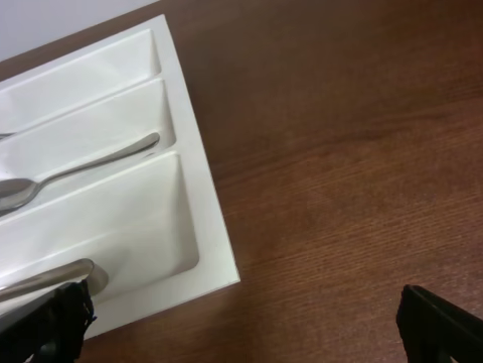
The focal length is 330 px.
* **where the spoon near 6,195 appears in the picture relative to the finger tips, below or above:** above
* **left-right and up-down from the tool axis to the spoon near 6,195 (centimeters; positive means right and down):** [-22.3, 6.9]
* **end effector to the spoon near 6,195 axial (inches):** 7.9
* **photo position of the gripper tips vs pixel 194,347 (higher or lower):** higher
